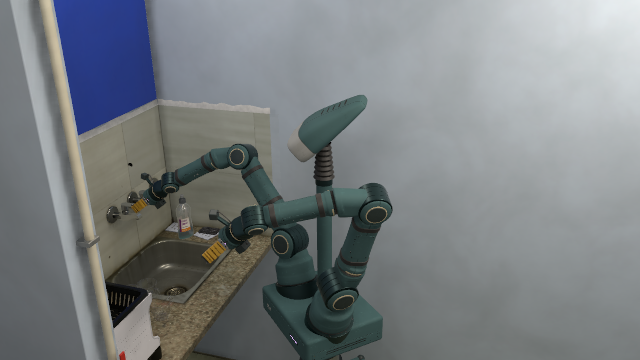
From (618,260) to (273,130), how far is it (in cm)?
153.8

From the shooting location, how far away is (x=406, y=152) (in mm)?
2435

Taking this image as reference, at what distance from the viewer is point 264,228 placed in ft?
5.235

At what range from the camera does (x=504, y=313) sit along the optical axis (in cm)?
258.8

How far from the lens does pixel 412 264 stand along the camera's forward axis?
2.632 m

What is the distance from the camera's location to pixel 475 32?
217.2cm

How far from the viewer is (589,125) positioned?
2.179m

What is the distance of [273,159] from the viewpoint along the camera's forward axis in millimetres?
2633

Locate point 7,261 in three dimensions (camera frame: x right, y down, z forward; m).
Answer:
(-0.750, 0.196, 1.387)

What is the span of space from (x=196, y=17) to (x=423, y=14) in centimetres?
97.0

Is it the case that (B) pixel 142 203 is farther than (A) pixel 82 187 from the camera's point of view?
Yes

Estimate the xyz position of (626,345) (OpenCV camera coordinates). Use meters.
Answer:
(1.313, 0.709, 2.473)

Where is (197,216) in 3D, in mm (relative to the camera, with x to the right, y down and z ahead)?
(-612, 182, 2883)

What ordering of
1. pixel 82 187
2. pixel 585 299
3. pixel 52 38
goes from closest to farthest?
pixel 52 38 → pixel 82 187 → pixel 585 299

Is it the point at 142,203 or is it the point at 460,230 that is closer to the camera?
the point at 142,203

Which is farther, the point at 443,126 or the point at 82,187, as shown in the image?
the point at 443,126

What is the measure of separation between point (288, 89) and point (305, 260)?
30.90 inches

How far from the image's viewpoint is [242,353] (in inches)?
124.25

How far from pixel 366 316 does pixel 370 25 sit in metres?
1.118

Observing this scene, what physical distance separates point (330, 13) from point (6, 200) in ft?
4.716

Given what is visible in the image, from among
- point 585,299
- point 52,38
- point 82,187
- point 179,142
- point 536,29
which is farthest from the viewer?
point 179,142

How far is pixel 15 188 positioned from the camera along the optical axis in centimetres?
128.7

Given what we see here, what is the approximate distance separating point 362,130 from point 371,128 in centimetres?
4.1
